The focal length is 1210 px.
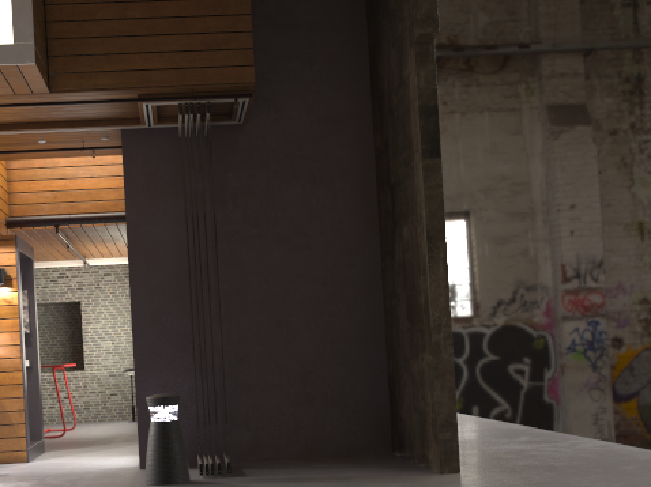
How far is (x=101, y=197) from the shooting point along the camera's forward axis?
13.6m

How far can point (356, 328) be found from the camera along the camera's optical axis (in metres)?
10.8

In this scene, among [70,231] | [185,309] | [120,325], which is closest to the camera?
[185,309]

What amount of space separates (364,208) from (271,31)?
1.79 metres

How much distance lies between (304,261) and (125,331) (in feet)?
31.6

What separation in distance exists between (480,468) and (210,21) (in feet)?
13.2

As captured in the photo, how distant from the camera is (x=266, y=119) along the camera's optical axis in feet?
35.9

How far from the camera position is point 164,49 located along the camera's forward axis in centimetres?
946

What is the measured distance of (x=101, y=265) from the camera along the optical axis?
1993 centimetres

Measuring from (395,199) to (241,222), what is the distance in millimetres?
1526

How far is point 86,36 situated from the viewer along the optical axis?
939 cm

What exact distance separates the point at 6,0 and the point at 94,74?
4.46 ft

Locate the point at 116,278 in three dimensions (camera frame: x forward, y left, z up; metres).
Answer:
(19.94, 3.48, -0.58)

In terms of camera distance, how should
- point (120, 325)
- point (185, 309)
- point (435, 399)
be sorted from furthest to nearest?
point (120, 325) > point (185, 309) > point (435, 399)

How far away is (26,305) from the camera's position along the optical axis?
13.3m

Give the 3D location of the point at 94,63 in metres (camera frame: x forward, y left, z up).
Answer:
(9.38, 1.79, 1.39)

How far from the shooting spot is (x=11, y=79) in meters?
8.81

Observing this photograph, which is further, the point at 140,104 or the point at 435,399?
the point at 140,104

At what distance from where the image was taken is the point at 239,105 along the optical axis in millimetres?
9950

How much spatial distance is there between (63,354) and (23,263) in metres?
7.54

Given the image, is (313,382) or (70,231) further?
(70,231)

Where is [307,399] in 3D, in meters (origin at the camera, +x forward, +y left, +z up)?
(10.73, 0.16, -1.39)

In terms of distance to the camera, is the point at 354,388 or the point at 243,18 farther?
the point at 354,388
